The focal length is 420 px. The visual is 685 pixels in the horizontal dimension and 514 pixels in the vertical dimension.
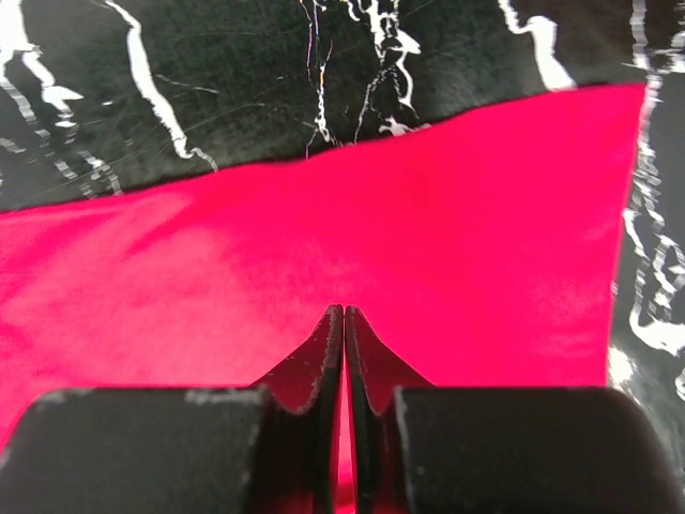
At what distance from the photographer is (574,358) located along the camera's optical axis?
201 millimetres

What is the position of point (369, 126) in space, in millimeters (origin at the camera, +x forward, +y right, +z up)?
(163, 9, 52)

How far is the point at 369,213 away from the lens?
171 mm

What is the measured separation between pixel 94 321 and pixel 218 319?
0.06m

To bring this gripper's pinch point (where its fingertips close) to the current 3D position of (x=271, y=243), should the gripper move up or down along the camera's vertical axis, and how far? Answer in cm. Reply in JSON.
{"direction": "up", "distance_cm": 2.7}

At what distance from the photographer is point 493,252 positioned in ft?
0.59

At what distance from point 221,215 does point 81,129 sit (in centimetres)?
6.5

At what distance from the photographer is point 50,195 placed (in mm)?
180

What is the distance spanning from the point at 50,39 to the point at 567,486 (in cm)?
20.4

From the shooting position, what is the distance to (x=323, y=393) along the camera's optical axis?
0.08 metres

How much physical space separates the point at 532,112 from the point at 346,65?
0.07 m

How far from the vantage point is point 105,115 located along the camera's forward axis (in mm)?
165

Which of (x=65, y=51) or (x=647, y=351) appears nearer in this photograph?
(x=65, y=51)

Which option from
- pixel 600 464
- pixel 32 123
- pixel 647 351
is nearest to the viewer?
pixel 600 464

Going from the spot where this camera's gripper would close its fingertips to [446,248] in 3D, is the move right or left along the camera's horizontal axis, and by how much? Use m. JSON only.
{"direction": "right", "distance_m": 0.044}

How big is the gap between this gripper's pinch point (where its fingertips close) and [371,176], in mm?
57

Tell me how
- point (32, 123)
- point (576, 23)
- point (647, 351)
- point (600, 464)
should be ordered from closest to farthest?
point (600, 464), point (576, 23), point (32, 123), point (647, 351)

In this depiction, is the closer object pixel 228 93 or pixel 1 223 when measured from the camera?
pixel 228 93

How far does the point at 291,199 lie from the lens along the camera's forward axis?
0.17 metres

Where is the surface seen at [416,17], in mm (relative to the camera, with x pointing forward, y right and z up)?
(147, 25, 86)

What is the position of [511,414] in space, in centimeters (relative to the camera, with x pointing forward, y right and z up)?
(3.3, 1.3, -1.2)

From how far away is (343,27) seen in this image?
0.15 metres

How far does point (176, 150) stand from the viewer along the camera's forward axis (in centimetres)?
17.0

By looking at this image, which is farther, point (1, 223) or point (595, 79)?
point (1, 223)

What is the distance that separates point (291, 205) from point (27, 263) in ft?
0.42

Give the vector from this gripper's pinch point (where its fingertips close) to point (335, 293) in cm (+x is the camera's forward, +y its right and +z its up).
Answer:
(3.4, -0.3, 0.5)

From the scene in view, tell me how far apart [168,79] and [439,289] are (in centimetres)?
13.8
